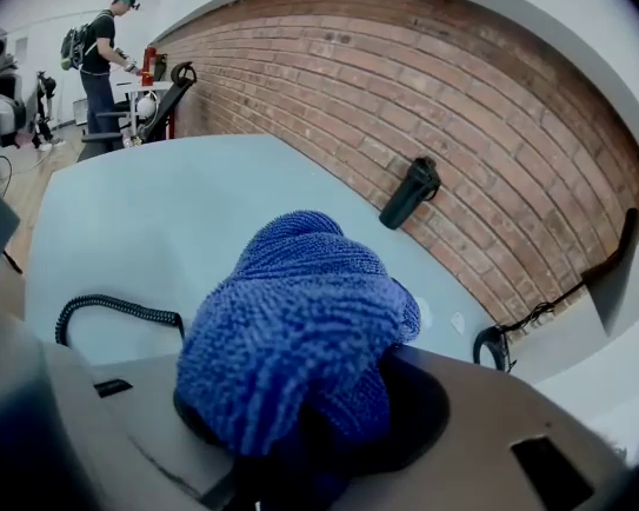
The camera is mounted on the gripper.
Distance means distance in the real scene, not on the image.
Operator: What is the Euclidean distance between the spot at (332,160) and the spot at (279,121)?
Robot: 31.6 centimeters.
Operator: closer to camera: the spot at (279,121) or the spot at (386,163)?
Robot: The spot at (386,163).
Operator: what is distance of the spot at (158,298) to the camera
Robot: 17.1 centimeters.
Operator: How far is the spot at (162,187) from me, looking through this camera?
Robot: 27.1 centimeters.
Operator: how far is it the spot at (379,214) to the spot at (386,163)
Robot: 15.7 centimeters.
